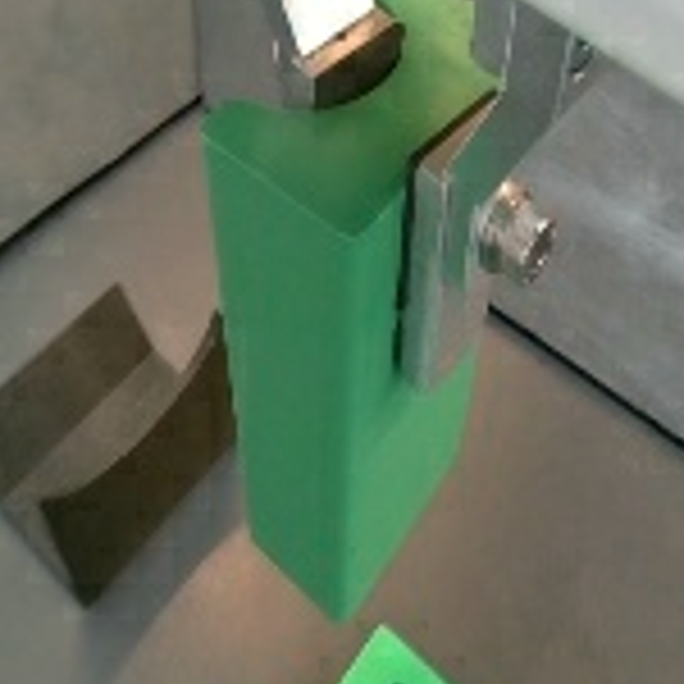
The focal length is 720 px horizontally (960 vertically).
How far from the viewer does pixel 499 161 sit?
0.12 m

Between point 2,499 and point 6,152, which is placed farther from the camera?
point 6,152

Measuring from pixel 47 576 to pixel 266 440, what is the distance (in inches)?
11.04

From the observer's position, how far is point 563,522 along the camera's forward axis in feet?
1.33

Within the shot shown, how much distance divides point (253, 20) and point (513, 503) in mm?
378

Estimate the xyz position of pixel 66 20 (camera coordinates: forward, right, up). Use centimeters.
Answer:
(58.1, -21.7, 18.9)

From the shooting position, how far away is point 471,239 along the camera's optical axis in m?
0.12

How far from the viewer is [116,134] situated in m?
0.59

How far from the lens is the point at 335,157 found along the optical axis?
126mm

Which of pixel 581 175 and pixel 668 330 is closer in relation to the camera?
pixel 668 330

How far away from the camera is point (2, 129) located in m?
0.54

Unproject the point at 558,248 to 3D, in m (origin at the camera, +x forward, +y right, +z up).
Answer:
(0.475, 0.142, 0.045)

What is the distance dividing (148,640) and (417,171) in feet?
1.00

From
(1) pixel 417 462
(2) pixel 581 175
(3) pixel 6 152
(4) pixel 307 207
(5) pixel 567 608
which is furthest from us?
(3) pixel 6 152

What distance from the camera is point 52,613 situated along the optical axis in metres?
0.38

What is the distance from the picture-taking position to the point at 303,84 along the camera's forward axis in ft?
0.43

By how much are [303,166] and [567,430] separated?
1.167 feet

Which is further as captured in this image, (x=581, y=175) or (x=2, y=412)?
(x=581, y=175)

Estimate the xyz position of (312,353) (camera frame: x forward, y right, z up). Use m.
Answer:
(0.134, -0.006, -0.002)

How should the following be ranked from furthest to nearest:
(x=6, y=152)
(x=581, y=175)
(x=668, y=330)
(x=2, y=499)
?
(x=6, y=152)
(x=581, y=175)
(x=668, y=330)
(x=2, y=499)

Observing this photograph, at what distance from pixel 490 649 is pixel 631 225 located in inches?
8.84

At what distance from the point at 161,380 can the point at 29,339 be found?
0.10m

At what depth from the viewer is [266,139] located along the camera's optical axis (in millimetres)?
127
